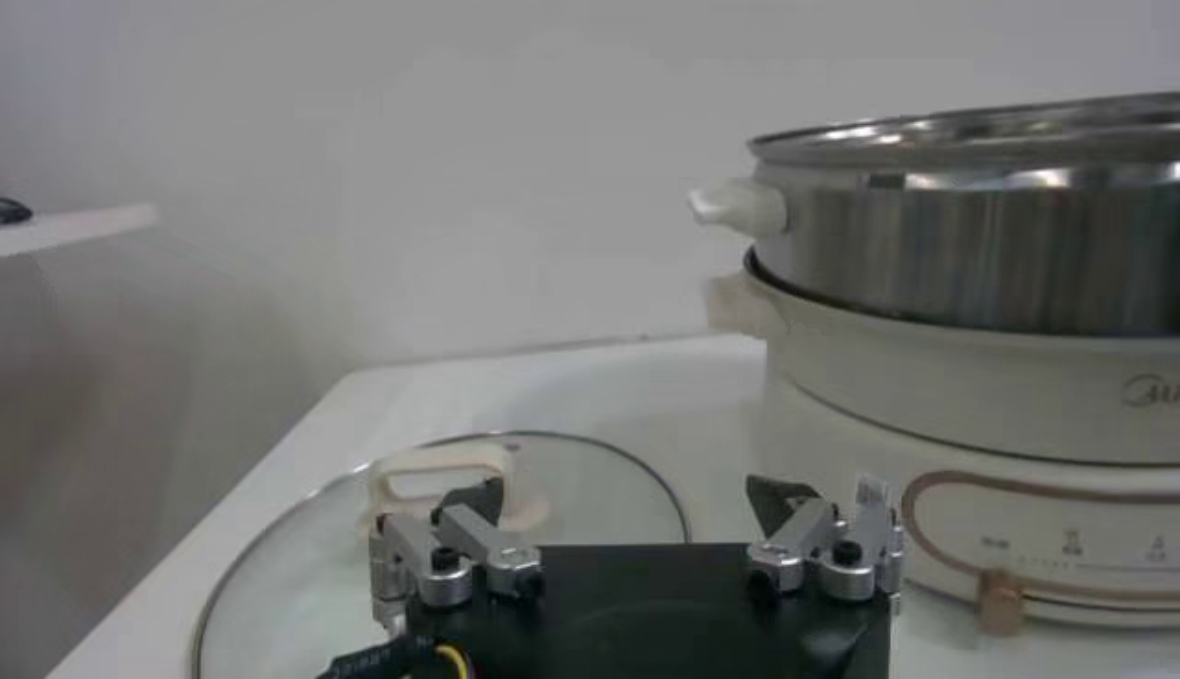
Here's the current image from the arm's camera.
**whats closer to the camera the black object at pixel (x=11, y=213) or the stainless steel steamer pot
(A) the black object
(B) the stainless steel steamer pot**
B

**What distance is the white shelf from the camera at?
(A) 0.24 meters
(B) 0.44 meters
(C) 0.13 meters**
B

